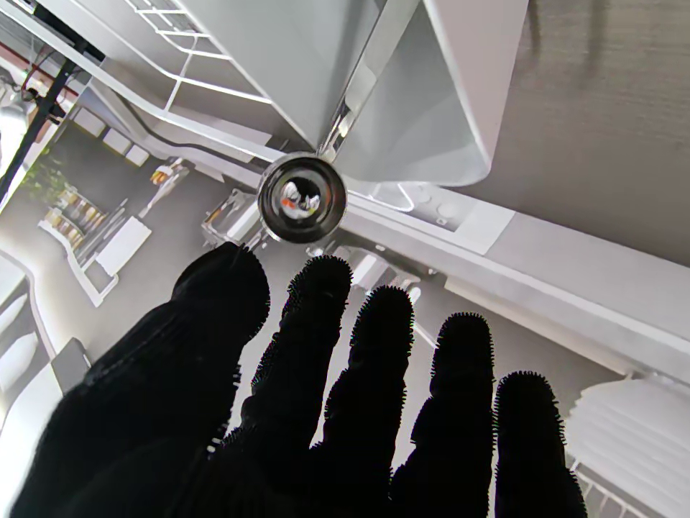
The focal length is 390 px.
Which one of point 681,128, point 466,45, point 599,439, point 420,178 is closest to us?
point 466,45

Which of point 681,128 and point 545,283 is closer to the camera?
point 681,128

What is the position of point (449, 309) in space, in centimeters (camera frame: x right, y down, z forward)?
(9.7, 4.8, 37.1)

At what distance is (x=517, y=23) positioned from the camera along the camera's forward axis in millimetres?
127

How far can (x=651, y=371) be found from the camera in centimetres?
28.9

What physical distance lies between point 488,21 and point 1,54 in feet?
9.459

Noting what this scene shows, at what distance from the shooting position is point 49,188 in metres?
0.835

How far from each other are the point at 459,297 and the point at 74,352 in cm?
53.2

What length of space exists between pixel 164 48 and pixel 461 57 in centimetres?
52.4

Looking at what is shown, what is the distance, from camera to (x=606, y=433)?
0.918 ft

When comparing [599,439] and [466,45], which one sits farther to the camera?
[599,439]

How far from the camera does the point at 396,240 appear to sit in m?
0.430

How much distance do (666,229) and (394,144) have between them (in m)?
0.255

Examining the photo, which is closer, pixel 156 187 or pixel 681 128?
pixel 681 128

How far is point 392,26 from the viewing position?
12.3 cm

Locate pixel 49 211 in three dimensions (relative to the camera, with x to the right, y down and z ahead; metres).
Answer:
(-0.646, -0.103, 0.827)

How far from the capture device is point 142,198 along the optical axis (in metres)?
0.692

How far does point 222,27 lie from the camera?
0.311ft

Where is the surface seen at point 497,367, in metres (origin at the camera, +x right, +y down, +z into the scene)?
(0.126, 0.091, 0.330)

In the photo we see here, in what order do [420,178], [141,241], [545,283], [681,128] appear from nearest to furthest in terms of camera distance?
[420,178], [681,128], [545,283], [141,241]

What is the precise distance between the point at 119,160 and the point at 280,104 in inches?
33.59

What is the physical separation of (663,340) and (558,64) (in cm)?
22.0

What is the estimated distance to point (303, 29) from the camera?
0.369 feet
